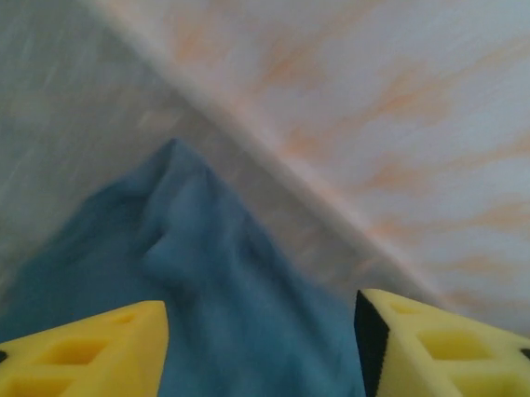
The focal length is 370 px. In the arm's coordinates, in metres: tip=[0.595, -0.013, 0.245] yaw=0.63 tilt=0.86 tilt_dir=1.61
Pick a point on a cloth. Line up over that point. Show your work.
Cloth: at (165, 234)
Spot straight below the gripper: (105, 279)
Offset right in the image ~ 0.045 m
Offset up in the image ~ 0.035 m
Image right, in the arm's axes = (cos(yaw), sin(yaw)) = (cos(0.63), sin(0.63)) = (0.808, 0.589)
Image up, in the arm's axes = (-sin(yaw), cos(yaw)) = (-0.589, 0.808)
Move = offset right * image right + offset up * image up = 0.045 * (0.808, 0.589) + 0.035 * (-0.589, 0.808) = (0.016, 0.055) m
New position = tip + move = (0.595, -0.013) + (0.016, 0.055) = (0.611, 0.042) m
Distance to move = sqrt(0.016**2 + 0.055**2) = 0.057 m
Lined up before moving (within 0.02 m)? 0.057 >= 0.02, so no
